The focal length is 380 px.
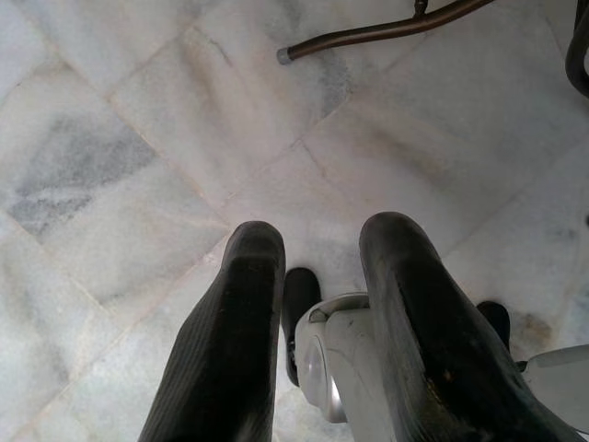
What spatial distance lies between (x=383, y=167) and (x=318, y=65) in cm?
21.5

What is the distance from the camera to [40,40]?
65.0 centimetres

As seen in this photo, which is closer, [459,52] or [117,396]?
[117,396]

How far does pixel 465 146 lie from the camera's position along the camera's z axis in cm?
67.5

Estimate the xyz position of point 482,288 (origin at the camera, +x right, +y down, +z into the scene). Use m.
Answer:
(0.333, 0.126, 0.664)

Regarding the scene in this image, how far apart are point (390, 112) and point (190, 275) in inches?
17.96

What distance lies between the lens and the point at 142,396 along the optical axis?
24.69 inches

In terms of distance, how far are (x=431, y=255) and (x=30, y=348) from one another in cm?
74.8

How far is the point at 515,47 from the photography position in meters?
0.693

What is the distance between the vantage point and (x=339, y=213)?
0.659m

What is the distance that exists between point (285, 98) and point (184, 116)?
180 mm

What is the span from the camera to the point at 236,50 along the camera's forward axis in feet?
2.182

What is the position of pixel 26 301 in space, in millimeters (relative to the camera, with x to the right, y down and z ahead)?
(-455, 142, 628)

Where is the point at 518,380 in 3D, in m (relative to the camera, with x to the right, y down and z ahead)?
(0.047, 0.035, 0.079)

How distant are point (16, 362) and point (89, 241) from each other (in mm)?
233

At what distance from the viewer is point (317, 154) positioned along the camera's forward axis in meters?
0.662

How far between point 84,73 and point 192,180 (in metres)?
0.266

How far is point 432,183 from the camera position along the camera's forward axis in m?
0.669

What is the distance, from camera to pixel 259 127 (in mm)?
660
